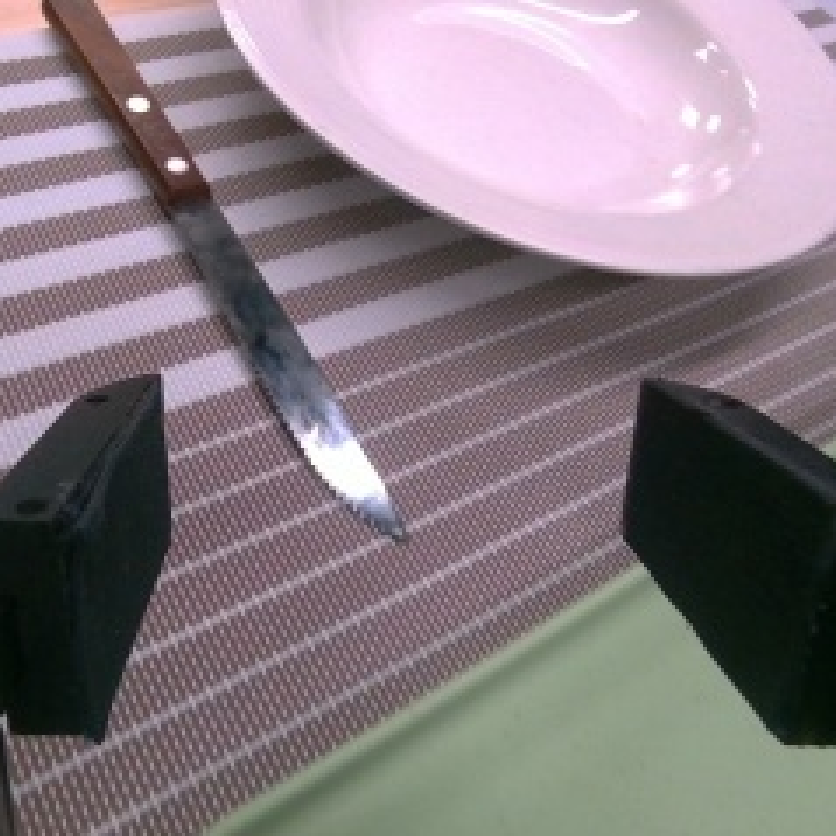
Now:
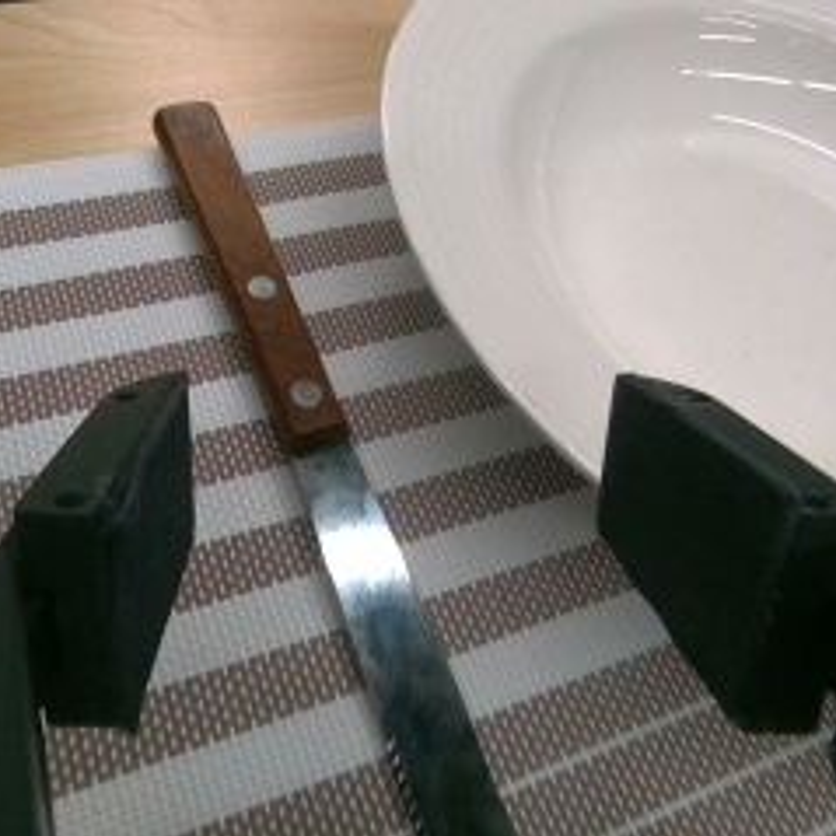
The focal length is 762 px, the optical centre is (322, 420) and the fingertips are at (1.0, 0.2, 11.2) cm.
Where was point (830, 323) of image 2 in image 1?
[547, 117]
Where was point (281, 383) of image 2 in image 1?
[158, 160]
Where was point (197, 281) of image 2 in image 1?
[90, 115]
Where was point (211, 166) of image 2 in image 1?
[92, 31]
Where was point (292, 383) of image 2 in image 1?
[167, 159]
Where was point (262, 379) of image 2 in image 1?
[144, 164]
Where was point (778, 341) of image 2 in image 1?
[513, 131]
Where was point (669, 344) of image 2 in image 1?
[442, 135]
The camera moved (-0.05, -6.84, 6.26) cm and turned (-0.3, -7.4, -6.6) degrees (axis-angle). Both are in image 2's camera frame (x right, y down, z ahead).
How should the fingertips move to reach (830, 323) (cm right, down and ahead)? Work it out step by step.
Match in image 1: (547, 117)
Lens distortion: small
Without the rotation = (547, 117) rotated by (0.3, 7.4, 6.6) degrees = (696, 132)
Disparity in y = 132 - 323 = -191 px
Pixels from centre = 132 - 420 = -288 px
Depth = (focal length * move down - pixels from centre * move ahead) / disparity = (762 * (-6.84) - (-288) * 6.26) / (-191) = (-5212.08 - (-1802.88)) / (-191) = -3409.2 / (-191) = 17.8 cm
Right of the camera ≈ 12.0 cm
Down from the camera ≈ -2.3 cm
From the fingertips = (right, down, depth) - fingertips = (12.0, -2.3, 17.8) - (1.0, 0.2, 11.2) = (11.0, -2.5, 6.6) cm
Between the fingers? no
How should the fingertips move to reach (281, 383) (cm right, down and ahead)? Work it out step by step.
Match in image 1: (158, 160)
Lens distortion: small
Without the rotation = (158, 160) rotated by (0.3, 7.4, 6.6) degrees = (289, 149)
Disparity in y = 149 - 383 = -234 px
Pixels from centre = 149 - 420 = -271 px
Depth = (focal length * move down - pixels from centre * move ahead) / disparity = (762 * (-6.84) - (-271) * 6.26) / (-234) = (-5212.08 - (-1696.46)) / (-234) = -3515.62 / (-234) = 15.0 cm
Right of the camera = (x - centre x) * depth / focal length = (281 - 322) * 15.0 / 762 = -0.8 cm
Down from the camera = (y - centre y) * depth / focal length = (383 - 420) * 15.0 / 762 = -0.7 cm
From the fingertips = (right, down, depth) - fingertips = (-0.8, -0.7, 15.0) - (1.0, 0.2, 11.2) = (-1.8, -0.9, 3.8) cm
Between the fingers? no
